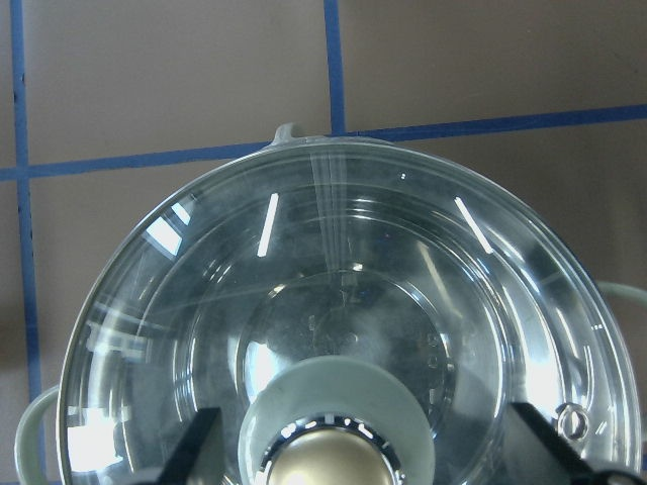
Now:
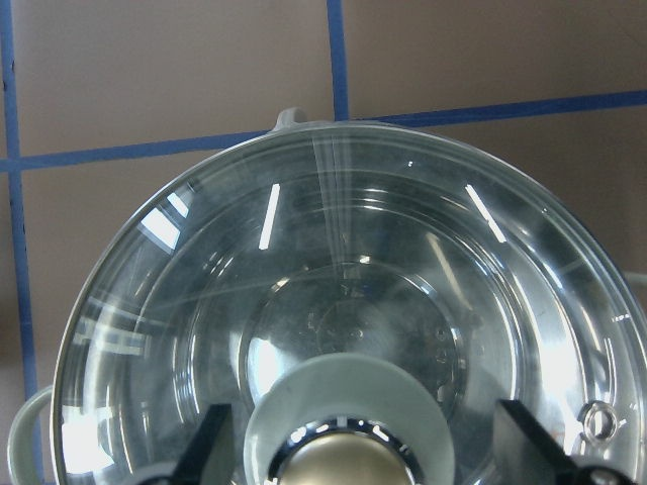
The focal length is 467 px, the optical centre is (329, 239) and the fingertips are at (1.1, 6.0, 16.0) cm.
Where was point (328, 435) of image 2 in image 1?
[315, 431]
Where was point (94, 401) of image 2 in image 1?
[98, 401]
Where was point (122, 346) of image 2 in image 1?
[125, 348]
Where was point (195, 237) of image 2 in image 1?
[195, 246]
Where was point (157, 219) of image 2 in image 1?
[161, 228]
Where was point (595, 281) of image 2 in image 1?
[573, 292]
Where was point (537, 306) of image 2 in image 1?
[522, 314]
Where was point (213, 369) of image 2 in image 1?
[212, 370]
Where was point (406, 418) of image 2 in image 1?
[391, 418]
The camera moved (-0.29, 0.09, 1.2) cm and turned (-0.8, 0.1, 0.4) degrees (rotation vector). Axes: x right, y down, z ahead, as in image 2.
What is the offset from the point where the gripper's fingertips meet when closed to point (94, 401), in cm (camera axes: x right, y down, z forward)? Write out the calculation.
Match in image 1: (98, 401)
Lens distortion: small
Corrected for the turn = (98, 401) rotated by (0.8, -0.1, -0.4) degrees = (99, 395)
Parallax in y = 395 − 401 = -6 px, too small to triangulate
Estimated depth ≈ 19.4 cm
Right of the camera = (x − centre x) × depth ÷ focal length = (94 − 329) × 19.4 ÷ 467 = -9.8 cm
Down from the camera = (y − centre y) × depth ÷ focal length = (401 − 239) × 19.4 ÷ 467 = 6.7 cm
From the fingertips = (right, down, depth) − fingertips = (-9.8, 6.7, 19.4) − (1.1, 6.0, 16.0) = (-10.9, 0.7, 3.4) cm
Would closing now pinch that exact spot? no
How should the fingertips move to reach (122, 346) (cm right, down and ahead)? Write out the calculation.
Match in image 1: (125, 348)
Lens distortion: small
Corrected for the turn = (125, 348) rotated by (0.8, -0.1, -0.4) degrees = (125, 343)
Parallax in x = 125 − 122 = 3 px, too small to triangulate
Estimated depth ≈ 20.2 cm
Right of the camera = (x − centre x) × depth ÷ focal length = (122 − 329) × 20.2 ÷ 467 = -9.0 cm
Down from the camera = (y − centre y) × depth ÷ focal length = (346 − 239) × 20.2 ÷ 467 = 4.6 cm
From the fingertips = (right, down, depth) − fingertips = (-9.0, 4.6, 20.2) − (1.1, 6.0, 16.0) = (-10.1, -1.4, 4.2) cm
Would closing now pinch that exact spot? no
